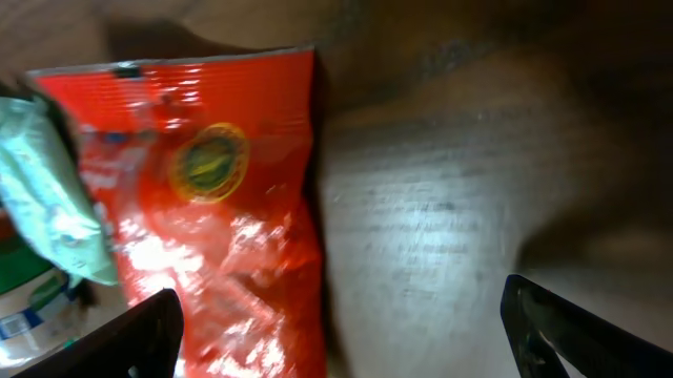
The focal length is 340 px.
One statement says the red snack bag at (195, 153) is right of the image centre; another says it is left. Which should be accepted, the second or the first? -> The second
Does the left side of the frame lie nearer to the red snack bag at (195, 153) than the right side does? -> Yes
